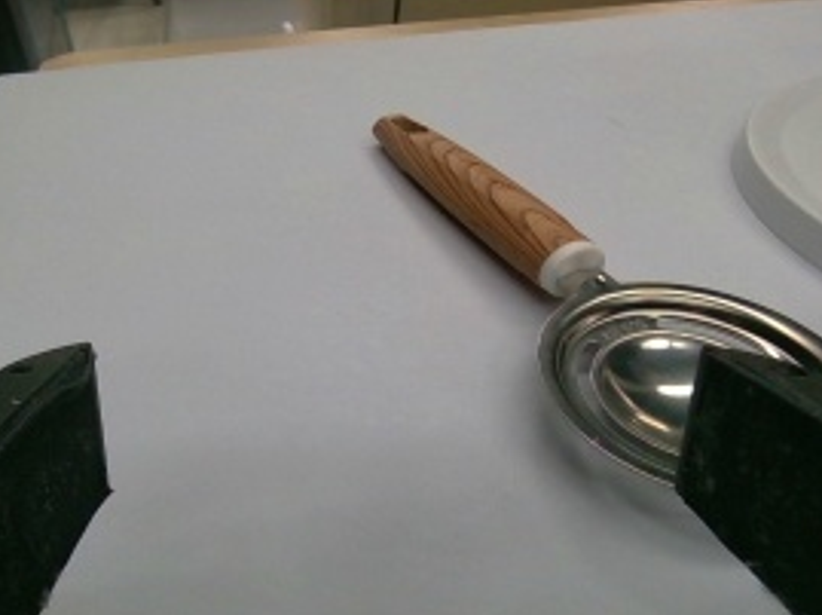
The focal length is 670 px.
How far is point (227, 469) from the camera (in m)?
0.158
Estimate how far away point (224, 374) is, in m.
0.181
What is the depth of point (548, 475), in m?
0.153
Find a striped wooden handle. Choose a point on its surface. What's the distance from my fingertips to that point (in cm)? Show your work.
Where the fingertips would meet: pixel (382, 376), depth ~ 11.2 cm
Striped wooden handle: pixel (487, 206), depth ~ 20.7 cm
Ahead = object depth - fingertip depth = 20.7 - 11.2 = 9.5 cm
Right of the fingertips ~ 4.1 cm
Down from the fingertips ~ -5.2 cm
Total distance = sqrt(ahead**2 + right**2 + down**2) = sqrt(9.5**2 + 4.1**2 + (-5.2)**2) = 11.6 cm
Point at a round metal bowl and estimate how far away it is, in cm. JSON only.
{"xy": [676, 365], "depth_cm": 16.1}
